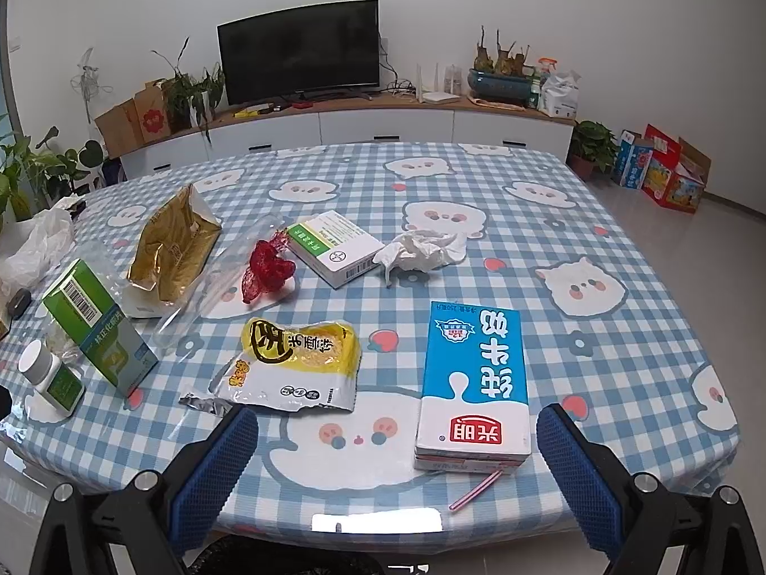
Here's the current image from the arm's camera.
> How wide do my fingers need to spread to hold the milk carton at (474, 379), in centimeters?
6.3 cm
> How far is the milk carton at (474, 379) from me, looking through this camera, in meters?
0.202 m
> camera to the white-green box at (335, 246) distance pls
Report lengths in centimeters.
32.2 cm
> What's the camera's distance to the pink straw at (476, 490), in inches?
7.3 in
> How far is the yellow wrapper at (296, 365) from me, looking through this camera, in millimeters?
246 mm
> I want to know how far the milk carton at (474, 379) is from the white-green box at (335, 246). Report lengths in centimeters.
19.0 cm
